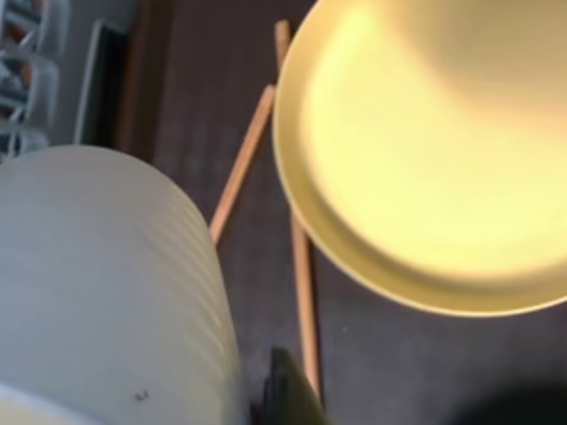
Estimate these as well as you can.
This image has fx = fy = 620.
please estimate depth for the point at (516, 33)
Measure in cm. Just the number.
Answer: 29.2
Which is closer to where the photo was taken from, the point at (112, 107) or the point at (410, 327)?
Answer: point at (410, 327)
From the camera, how far is the point at (237, 295) in cm? Just the number.
Answer: 33.6
What's the camera depth reading for the point at (361, 148) in cm? Just the number.
Answer: 31.5
In this photo, does the point at (530, 293) lie less than 10 cm from the point the shot was taken from? Reply YES or NO.
Answer: NO.
Estimate the real-world distance between the point at (410, 327) and the point at (516, 33). Measure in cm. Just the number.
Answer: 14.7
Please compute the straight-line distance between the point at (530, 293) and the point at (112, 107). Measure in cm. Just the number.
Answer: 25.2
How far into the scene is the point at (114, 118), counting from the camera in cm? Just the number.
Answer: 37.3
